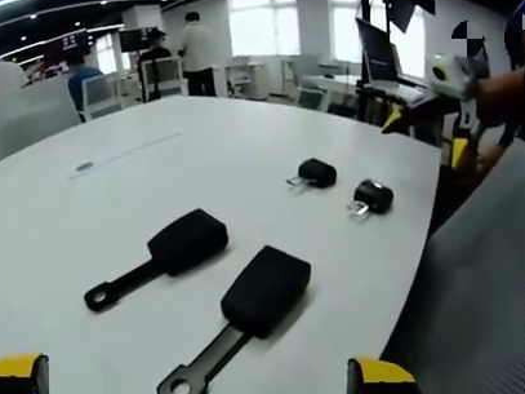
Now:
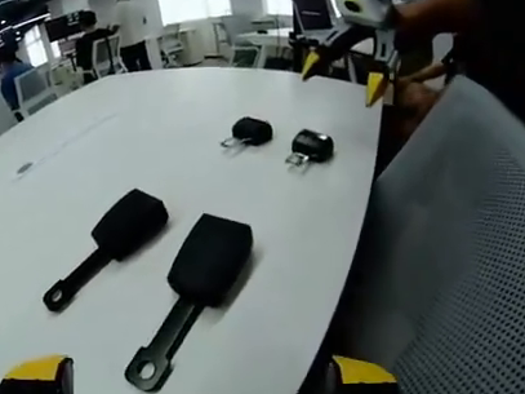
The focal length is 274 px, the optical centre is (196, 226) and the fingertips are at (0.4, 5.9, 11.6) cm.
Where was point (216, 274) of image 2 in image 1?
[269, 306]
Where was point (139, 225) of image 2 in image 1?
[198, 244]
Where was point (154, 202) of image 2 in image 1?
[216, 224]
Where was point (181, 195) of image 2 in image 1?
[243, 223]
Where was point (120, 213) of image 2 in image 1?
[180, 230]
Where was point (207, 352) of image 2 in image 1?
[247, 381]
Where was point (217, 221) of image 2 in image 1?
[278, 255]
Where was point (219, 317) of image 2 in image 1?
[266, 349]
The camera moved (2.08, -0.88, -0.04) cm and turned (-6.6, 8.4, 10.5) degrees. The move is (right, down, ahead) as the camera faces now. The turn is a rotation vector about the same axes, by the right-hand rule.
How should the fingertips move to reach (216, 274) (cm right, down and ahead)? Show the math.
Same point in image 1: (269, 306)
Lens distortion: too large to triangulate
Depth ≈ 21.1 cm
Right of the camera = (x - centre x) * depth / focal length = (216 - 196) * 21.1 / 274 = 1.5 cm
Down from the camera = (y - centre y) * depth / focal length = (274 - 226) * 21.1 / 274 = 3.7 cm
Offset = (right, down, depth) - fingertips = (1.5, 3.7, 21.1) - (0.4, 5.9, 11.6) = (1.1, -2.2, 9.5) cm
Would closing now pinch that exact spot? no
